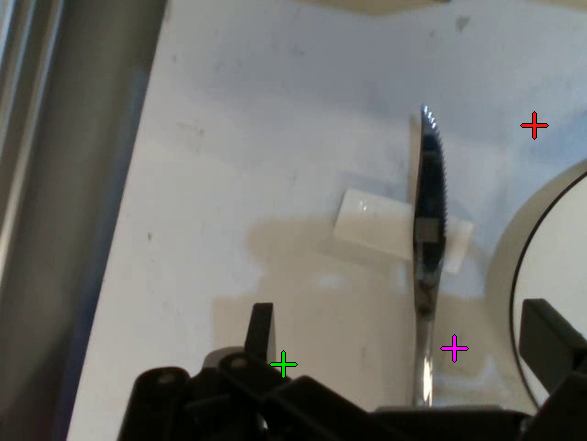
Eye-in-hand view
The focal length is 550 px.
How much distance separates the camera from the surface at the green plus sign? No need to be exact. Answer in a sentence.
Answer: The depth is 350 mm.
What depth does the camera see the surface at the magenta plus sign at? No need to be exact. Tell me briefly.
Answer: Roughly 321 mm from the viewpoint.
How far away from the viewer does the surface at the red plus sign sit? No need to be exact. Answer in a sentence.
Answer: That's 308 mm.
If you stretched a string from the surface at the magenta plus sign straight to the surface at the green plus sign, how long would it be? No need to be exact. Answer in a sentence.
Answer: The distance is about 104 mm.
